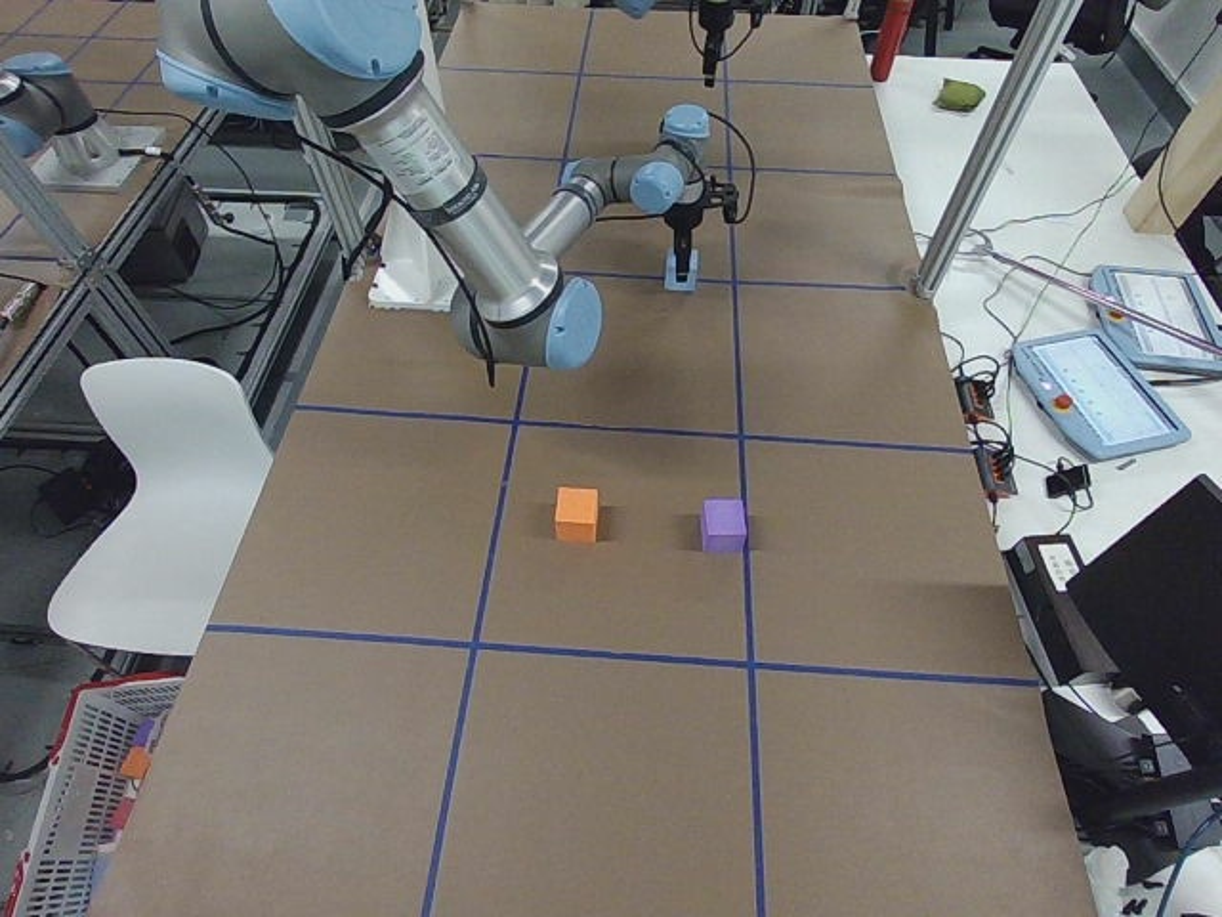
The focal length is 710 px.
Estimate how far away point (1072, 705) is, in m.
1.032
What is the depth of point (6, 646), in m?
1.757
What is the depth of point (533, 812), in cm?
89.3
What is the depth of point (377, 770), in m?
0.923
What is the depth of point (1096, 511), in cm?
126.8
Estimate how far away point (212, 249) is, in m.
2.592
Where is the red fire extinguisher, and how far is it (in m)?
(892, 27), 2.008 m
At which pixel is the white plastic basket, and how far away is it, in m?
(113, 725), 1.664 m
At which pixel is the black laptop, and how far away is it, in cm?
(1152, 600), 87.6 cm
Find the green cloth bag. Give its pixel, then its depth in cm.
(955, 94), 201.8 cm
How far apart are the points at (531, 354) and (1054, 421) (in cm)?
107.1
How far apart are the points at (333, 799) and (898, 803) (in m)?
0.724
